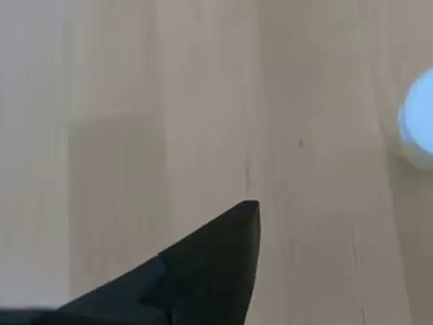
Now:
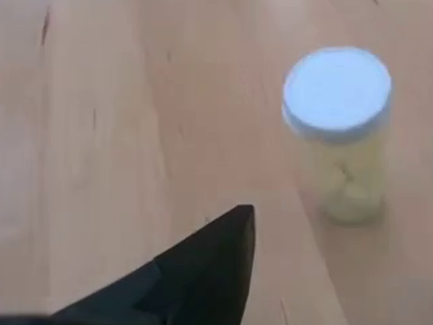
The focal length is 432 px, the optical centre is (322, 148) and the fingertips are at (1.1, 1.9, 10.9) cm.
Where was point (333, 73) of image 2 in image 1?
out of view
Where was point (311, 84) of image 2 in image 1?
[428, 102]
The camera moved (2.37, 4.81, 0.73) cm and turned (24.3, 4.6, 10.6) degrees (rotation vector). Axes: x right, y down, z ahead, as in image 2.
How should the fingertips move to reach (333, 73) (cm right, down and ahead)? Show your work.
Match in image 1: out of view, so can't triangulate
Depth ≈ 10.5 cm
Right of the camera = (x − centre x) × depth / focal length = (333 − 322) × 10.5 / 432 = 0.3 cm
Down from the camera = (y − centre y) × depth / focal length = (73 − 148) × 10.5 / 432 = -1.8 cm
Offset = (right, down, depth) − fingertips = (0.3, -1.8, 10.5) − (1.1, 1.9, 10.9) = (-0.8, -3.7, -0.4) cm
If I closed now, would that point be between the fingertips? no
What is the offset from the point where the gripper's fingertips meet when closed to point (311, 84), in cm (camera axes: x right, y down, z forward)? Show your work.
Match in image 1: (428, 102)
Lens distortion: small
Without the rotation = (428, 102) rotated by (-24.3, -4.6, -10.6) degrees = (402, 272)
Shift in y = 272 − 84 = 188 px
Pixels from centre = 272 − 148 = 124 px
Depth = (focal length × move down − pixels from centre × move ahead) / shift = (432 × 4.81 − 124 × 0.73) / 188 = (2077.92 − 90.52) / 188 = 1987.4 / 188 = 10.6 cm
Right of the camera = (x − centre x) × depth / focal length = (311 − 322) × 10.6 / 432 = -0.3 cm
Down from the camera = (y − centre y) × depth / focal length = (84 − 148) × 10.6 / 432 = -1.6 cm
Offset = (right, down, depth) − fingertips = (-0.3, -1.6, 10.6) − (1.1, 1.9, 10.9) = (-1.4, -3.5, -0.3) cm
If I closed now, would that point be between the fingertips? no
